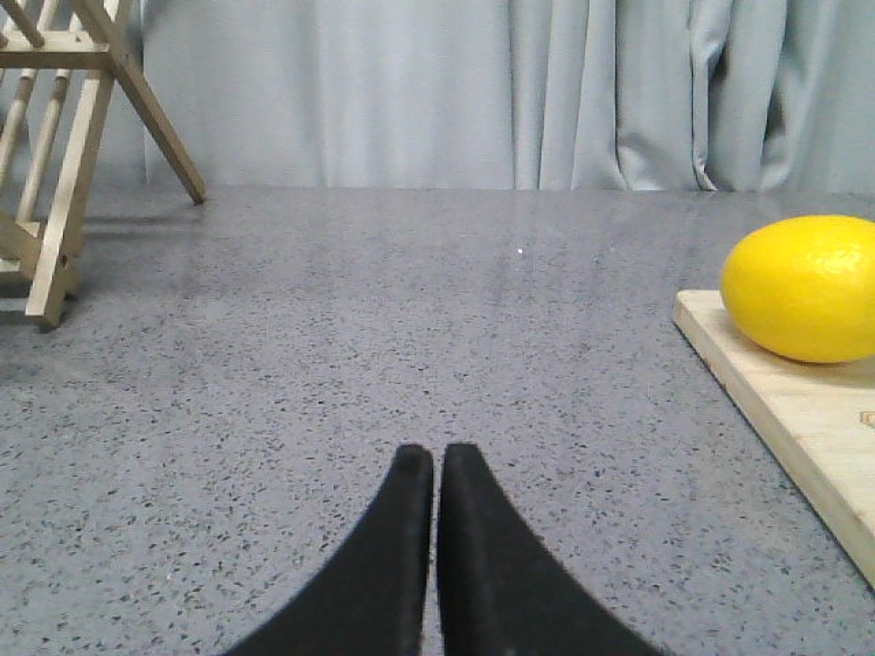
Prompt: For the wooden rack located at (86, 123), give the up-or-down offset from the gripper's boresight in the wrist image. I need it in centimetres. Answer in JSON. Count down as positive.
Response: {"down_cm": -3}

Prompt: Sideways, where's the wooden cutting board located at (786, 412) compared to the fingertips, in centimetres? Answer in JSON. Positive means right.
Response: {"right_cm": 14}

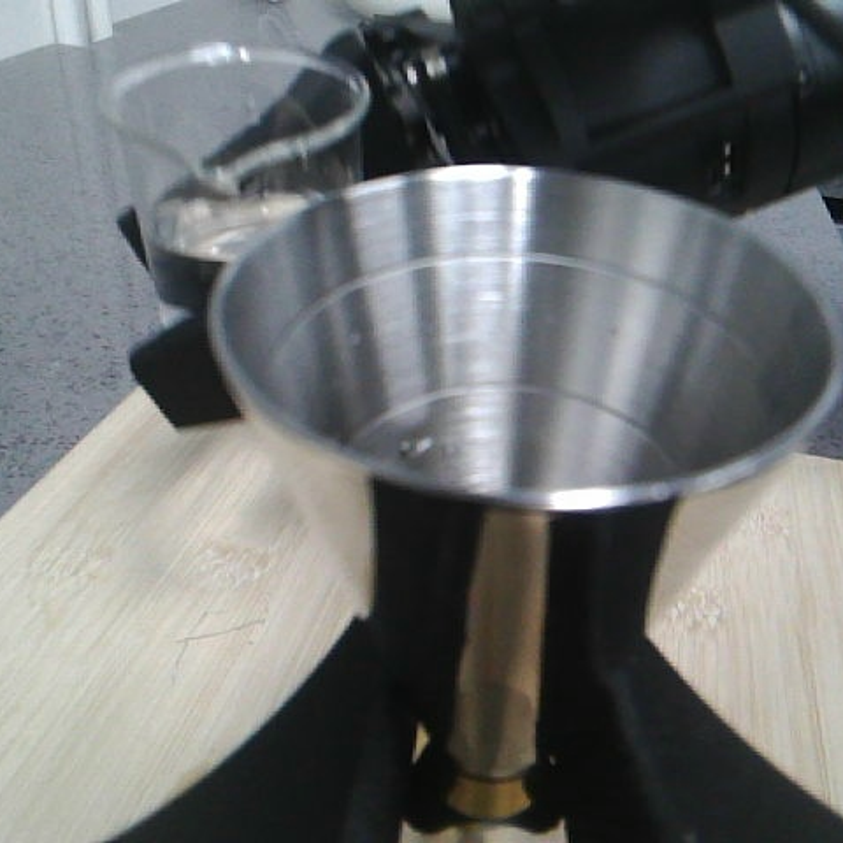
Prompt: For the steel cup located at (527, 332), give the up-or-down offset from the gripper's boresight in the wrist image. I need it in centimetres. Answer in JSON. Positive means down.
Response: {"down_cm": -5}

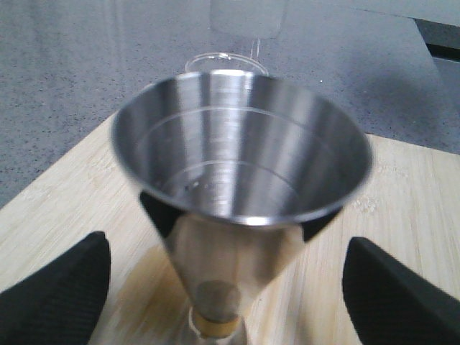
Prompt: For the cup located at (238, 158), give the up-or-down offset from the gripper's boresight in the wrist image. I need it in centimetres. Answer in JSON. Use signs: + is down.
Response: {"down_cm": -4}

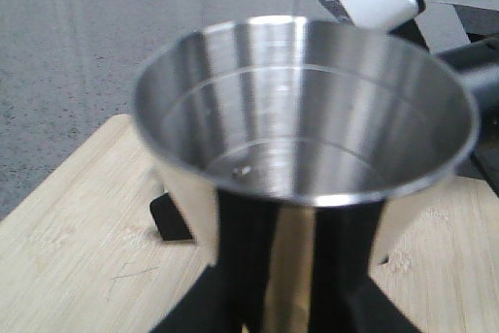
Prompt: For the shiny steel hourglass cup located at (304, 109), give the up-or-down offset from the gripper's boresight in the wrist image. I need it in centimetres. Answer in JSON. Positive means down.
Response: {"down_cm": -5}

